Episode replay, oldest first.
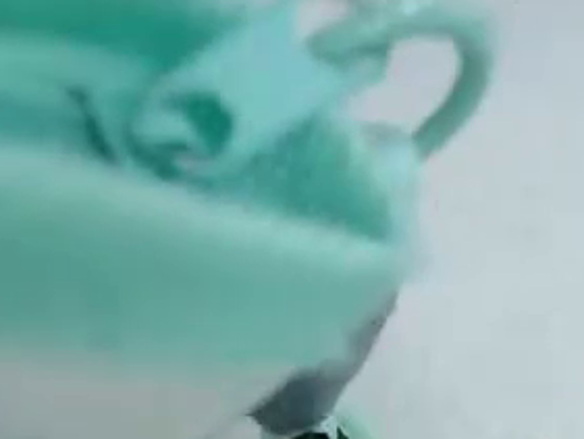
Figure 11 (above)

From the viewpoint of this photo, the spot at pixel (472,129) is 26.1 cm away.
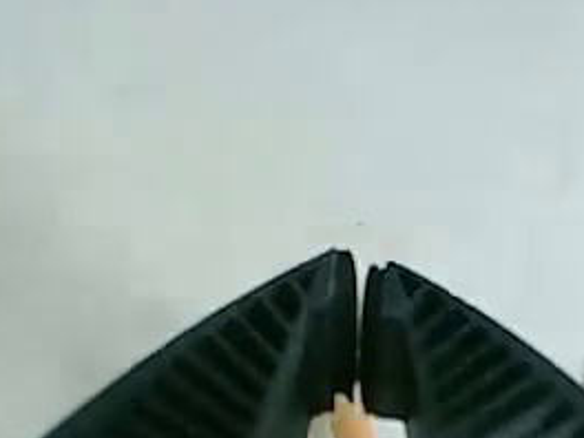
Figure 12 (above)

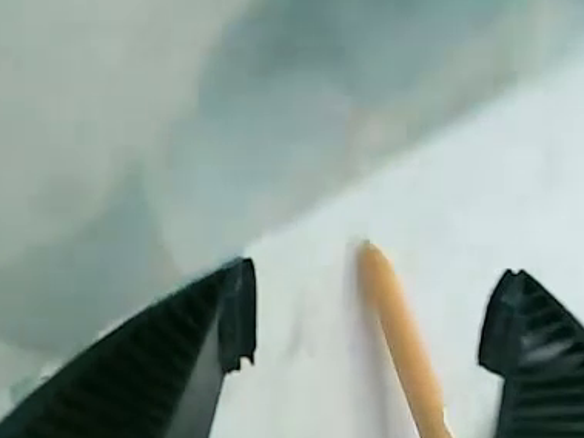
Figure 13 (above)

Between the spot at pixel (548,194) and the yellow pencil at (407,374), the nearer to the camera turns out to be the yellow pencil at (407,374).
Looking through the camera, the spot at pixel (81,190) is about 22.7 cm away.
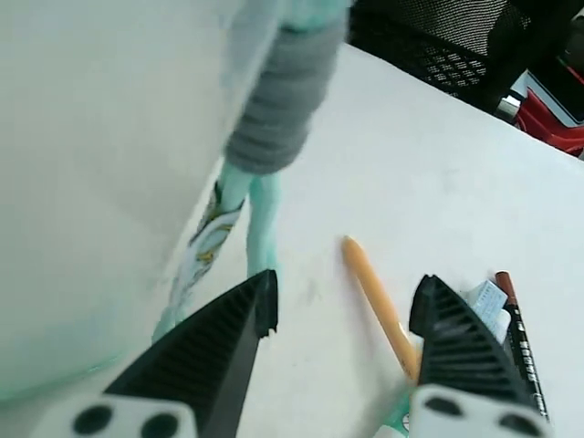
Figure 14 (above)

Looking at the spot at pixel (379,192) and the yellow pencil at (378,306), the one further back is the spot at pixel (379,192).
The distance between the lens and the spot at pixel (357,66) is 36.9 cm.
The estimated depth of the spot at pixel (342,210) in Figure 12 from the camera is 34.3 cm.
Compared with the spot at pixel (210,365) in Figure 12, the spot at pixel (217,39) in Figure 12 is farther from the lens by 23.8 cm.
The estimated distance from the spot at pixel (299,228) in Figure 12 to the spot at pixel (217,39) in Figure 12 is 7.5 cm.
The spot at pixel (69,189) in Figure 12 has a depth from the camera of 31.3 cm.
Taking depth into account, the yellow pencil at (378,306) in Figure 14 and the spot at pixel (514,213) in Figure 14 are 16.8 cm apart.
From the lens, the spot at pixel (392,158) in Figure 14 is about 32.2 cm away.
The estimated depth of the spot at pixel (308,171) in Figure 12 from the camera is 34.4 cm.
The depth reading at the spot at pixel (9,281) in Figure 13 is 20.7 cm.
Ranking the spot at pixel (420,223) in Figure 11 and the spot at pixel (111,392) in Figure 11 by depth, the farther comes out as the spot at pixel (420,223) in Figure 11.
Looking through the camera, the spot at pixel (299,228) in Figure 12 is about 33.5 cm away.
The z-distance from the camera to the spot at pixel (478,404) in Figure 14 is 9.2 cm.
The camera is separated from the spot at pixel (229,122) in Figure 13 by 26.2 cm.
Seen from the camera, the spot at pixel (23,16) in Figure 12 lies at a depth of 33.0 cm.
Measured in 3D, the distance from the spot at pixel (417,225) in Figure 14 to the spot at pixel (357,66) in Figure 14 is 16.4 cm.
